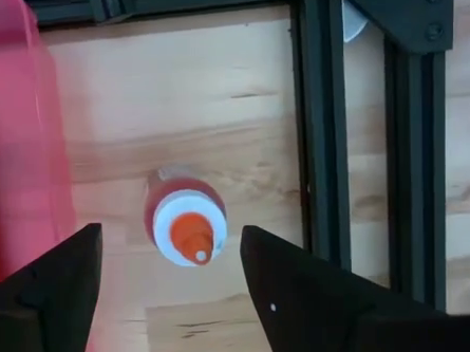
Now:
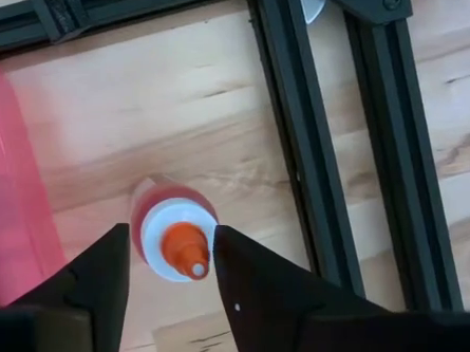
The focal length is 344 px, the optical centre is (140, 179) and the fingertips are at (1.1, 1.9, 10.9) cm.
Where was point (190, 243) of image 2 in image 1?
[197, 232]
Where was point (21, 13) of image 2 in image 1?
out of view
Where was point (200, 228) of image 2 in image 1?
[208, 220]
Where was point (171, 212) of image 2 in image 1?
[184, 202]
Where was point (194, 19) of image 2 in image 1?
[236, 21]
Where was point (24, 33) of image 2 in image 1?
[72, 10]
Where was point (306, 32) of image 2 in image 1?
[342, 48]
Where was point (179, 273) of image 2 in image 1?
[183, 257]
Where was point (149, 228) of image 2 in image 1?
[161, 213]
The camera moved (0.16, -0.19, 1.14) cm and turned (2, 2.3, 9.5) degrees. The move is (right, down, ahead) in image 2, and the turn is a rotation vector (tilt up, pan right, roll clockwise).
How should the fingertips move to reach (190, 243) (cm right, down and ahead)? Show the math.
In image 1: (197, 232)
Lens distortion: small, but the parallax is too slight for a reliable depth
Depth by eye ≈ 10.5 cm
Right of the camera = (x − centre x) × depth ÷ focal length = (190 − 140) × 10.5 ÷ 344 = 1.5 cm
Down from the camera = (y − centre y) × depth ÷ focal length = (243 − 179) × 10.5 ÷ 344 = 2.0 cm
From the fingertips = (right, down, depth) − fingertips = (1.5, 2.0, 10.5) − (1.1, 1.9, 10.9) = (0.4, 0.1, -0.4) cm
Between the fingers? yes
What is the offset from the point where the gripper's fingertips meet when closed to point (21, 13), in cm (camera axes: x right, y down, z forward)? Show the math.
In image 1: out of view, so can't triangulate
Depth by eye ≈ 19.1 cm
Right of the camera ≈ -6.7 cm
Down from the camera ≈ -9.4 cm
From the fingertips = (right, down, depth) − fingertips = (-6.7, -9.4, 19.1) − (1.1, 1.9, 10.9) = (-7.8, -11.3, 8.2) cm
Between the fingers? no
